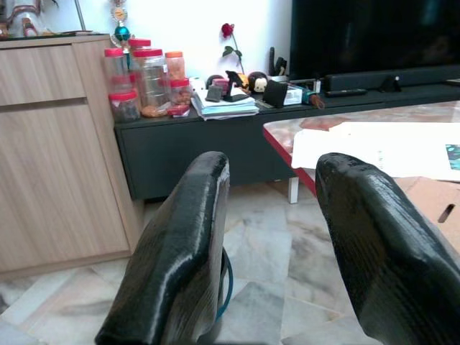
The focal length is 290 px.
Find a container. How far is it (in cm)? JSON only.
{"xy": [175, 57], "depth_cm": 119.5}
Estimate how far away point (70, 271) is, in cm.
114.8
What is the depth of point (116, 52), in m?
1.041
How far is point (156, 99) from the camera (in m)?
1.169
